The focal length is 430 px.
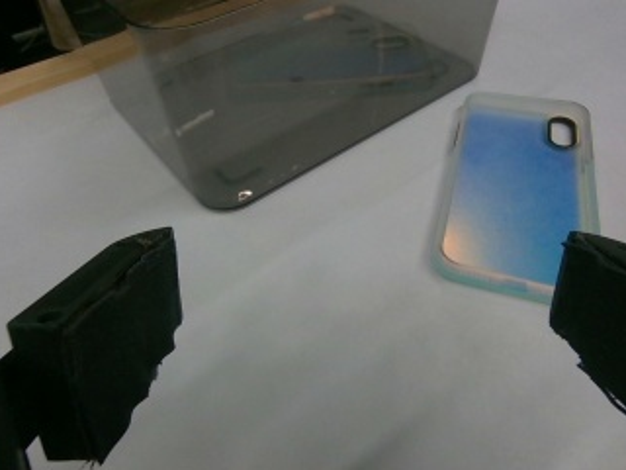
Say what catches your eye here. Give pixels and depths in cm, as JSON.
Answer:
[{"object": "box", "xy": [304, 79], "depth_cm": 20.2}, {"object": "case", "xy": [519, 192], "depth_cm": 22.6}]

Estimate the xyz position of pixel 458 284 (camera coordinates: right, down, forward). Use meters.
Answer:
(0.067, 0.023, 0.192)

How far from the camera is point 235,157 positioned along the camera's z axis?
20.8cm

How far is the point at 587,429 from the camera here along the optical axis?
0.150m

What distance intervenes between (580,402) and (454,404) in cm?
4.7

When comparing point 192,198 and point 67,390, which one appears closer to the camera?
point 67,390

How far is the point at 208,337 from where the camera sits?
7.24 inches

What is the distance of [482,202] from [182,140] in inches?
6.09

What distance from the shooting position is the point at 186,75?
0.171m

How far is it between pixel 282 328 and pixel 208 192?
8.3cm

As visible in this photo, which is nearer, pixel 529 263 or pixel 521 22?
pixel 529 263

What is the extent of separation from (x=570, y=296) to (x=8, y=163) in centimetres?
30.8

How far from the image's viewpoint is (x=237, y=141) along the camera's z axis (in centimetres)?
20.3

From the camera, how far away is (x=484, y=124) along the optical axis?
265mm

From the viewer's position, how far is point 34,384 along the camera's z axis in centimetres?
6.3

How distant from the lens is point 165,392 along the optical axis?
17.0 centimetres

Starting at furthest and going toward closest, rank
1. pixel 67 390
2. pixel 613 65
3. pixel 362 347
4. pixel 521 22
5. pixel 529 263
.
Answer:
1. pixel 521 22
2. pixel 613 65
3. pixel 529 263
4. pixel 362 347
5. pixel 67 390

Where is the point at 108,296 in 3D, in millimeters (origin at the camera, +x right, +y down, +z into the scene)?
(-33, 10, 70)
